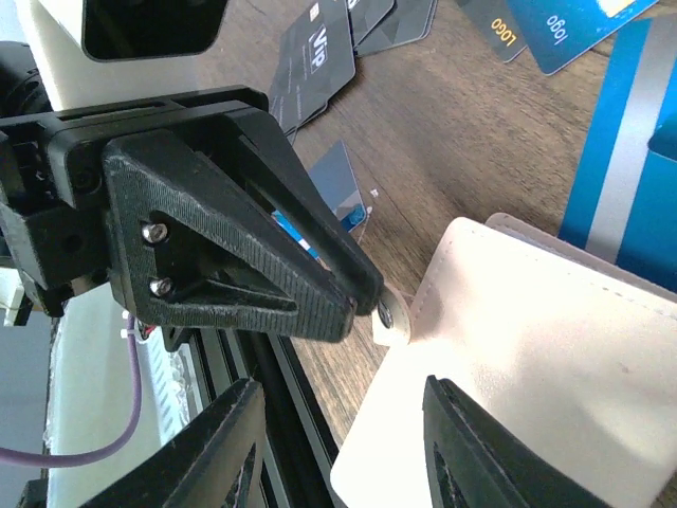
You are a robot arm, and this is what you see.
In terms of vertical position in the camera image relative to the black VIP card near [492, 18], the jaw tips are further down.
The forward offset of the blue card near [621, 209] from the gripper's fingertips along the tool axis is 4.2 cm.
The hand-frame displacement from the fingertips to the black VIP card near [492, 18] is 5.9 cm right, 8.8 cm up and 11.7 cm forward.
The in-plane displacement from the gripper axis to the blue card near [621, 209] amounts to 8.0 cm right and 3.3 cm up.
